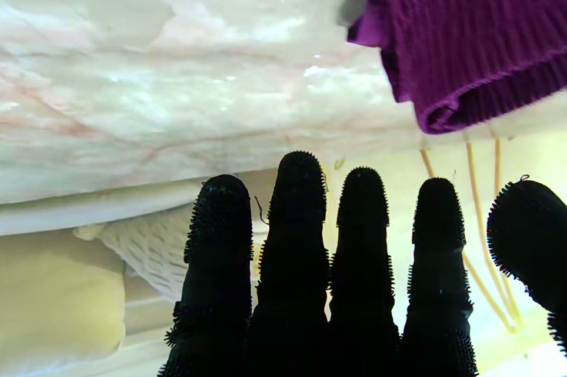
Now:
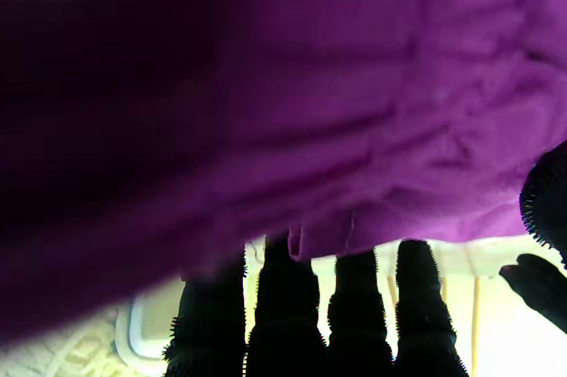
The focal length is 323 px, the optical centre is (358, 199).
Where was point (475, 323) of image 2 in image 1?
[496, 178]
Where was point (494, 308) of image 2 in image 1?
[512, 165]
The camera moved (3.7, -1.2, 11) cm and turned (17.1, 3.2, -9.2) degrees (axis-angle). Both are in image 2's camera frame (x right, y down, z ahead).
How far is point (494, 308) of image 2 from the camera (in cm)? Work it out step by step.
In image 1: (512, 165)
Lens distortion: small
Corrected for the turn = (512, 165) rotated by (-17.1, -3.2, 9.2) degrees = (489, 285)
Shift in y = 285 - 308 = -23 px
Pixels from centre = 285 - 199 = 86 px
Depth = (focal length × move down - pixels from centre × move ahead) / shift = (323 × (-1.2) - 86 × 11) / (-23) = (-387.6 - 946) / (-23) = -1333.6 / (-23) = 58.0 cm
